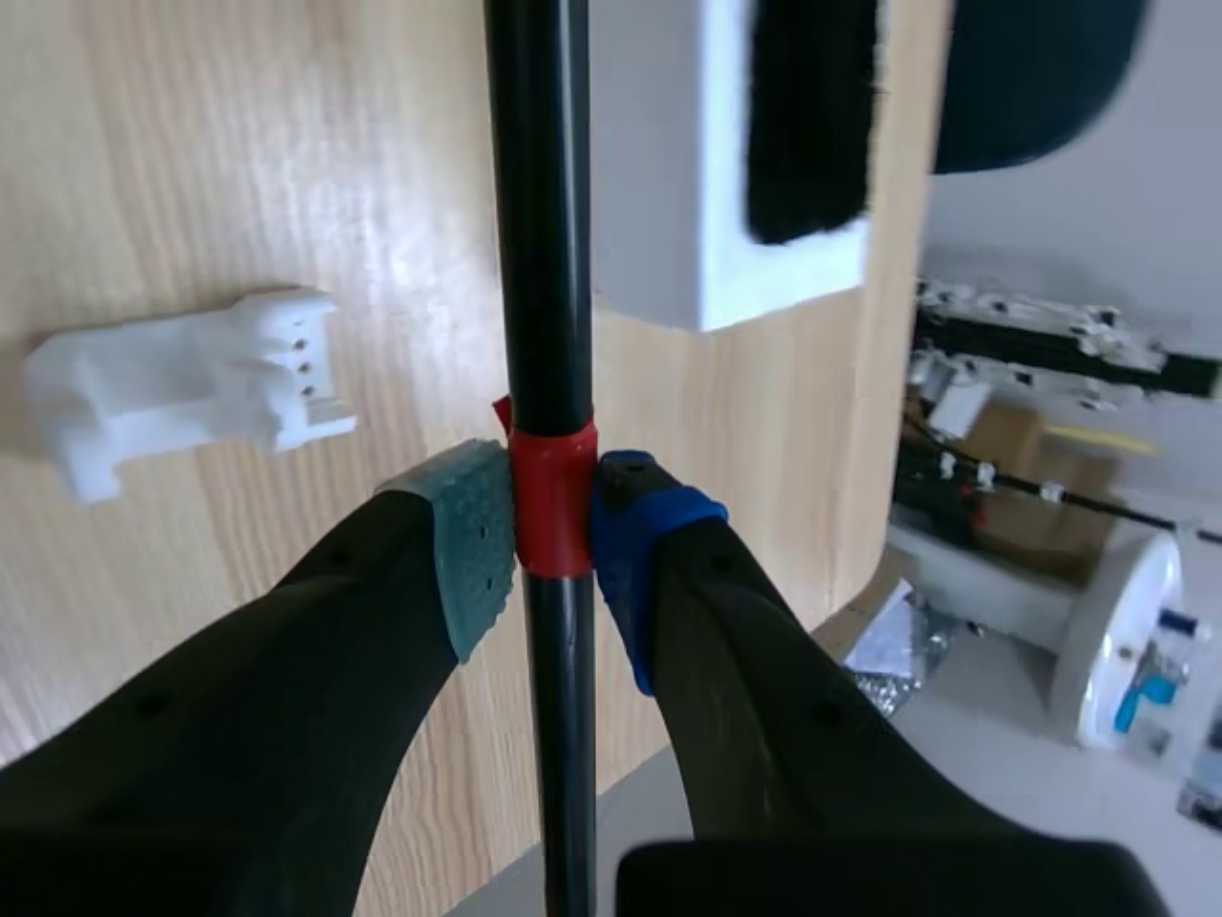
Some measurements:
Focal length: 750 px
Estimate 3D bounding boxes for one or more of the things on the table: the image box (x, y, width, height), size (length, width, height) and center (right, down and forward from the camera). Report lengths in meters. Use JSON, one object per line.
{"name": "white plastic bracket", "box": [25, 288, 332, 214], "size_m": [0.082, 0.045, 0.061], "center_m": [-0.114, -0.017, 0.215]}

